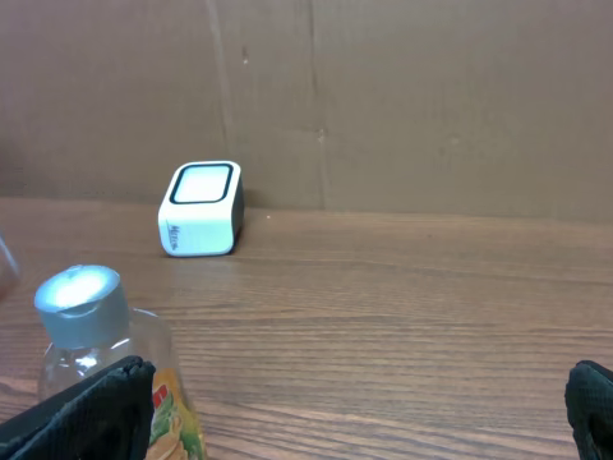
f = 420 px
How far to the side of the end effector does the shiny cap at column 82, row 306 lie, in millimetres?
122 millimetres to the left

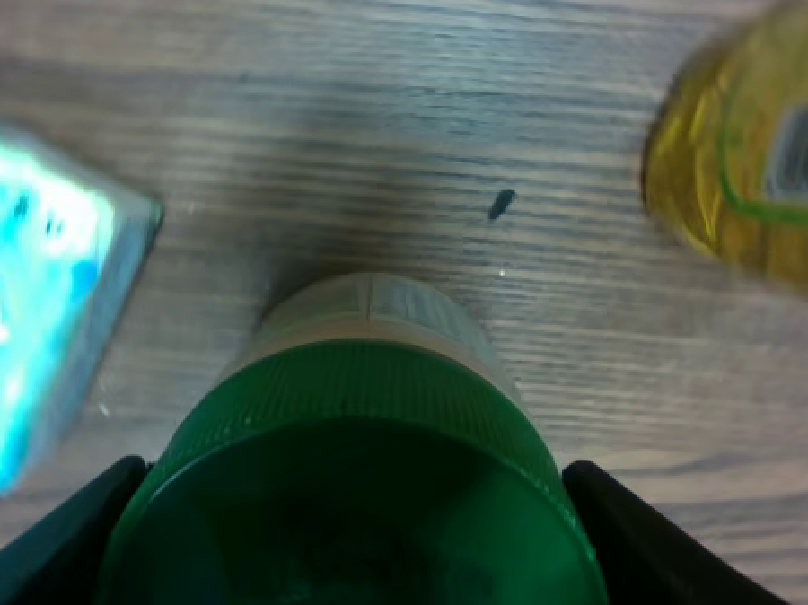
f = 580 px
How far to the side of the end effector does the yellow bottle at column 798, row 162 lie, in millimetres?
70 millimetres to the right

